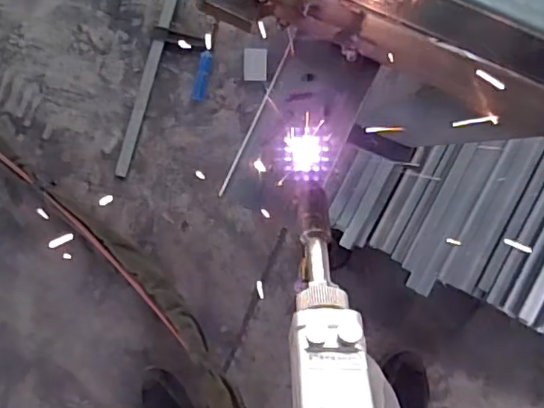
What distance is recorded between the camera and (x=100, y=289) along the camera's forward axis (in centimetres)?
106.7

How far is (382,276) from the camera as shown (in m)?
1.095

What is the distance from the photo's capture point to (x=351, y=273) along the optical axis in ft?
3.596

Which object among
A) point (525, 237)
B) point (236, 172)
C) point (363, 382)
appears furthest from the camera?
point (525, 237)

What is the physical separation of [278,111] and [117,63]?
0.780m

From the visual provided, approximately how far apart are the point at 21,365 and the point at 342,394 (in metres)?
0.980

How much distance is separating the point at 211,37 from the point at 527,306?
728 mm

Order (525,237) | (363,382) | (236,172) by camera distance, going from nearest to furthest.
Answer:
(363,382), (236,172), (525,237)

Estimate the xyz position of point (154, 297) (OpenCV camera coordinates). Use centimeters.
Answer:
(-21.4, 17.0, 103.0)

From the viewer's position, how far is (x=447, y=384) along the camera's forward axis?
1112mm

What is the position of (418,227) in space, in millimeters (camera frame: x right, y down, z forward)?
(247, 39, 993)

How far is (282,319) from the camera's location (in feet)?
3.513

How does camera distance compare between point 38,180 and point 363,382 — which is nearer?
point 363,382

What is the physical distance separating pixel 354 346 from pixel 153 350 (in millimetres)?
846

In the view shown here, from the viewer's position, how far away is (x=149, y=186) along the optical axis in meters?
1.065

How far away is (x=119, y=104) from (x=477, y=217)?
67.3 centimetres

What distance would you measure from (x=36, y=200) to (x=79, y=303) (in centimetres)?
21.1

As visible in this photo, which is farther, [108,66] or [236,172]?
[108,66]

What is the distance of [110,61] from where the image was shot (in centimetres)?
105.7

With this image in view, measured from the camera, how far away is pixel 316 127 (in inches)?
14.44

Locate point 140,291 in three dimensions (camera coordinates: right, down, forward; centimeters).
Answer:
(-23.9, 16.0, 102.8)

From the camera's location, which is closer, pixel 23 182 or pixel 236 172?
pixel 236 172

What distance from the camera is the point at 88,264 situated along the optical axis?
106.1 cm
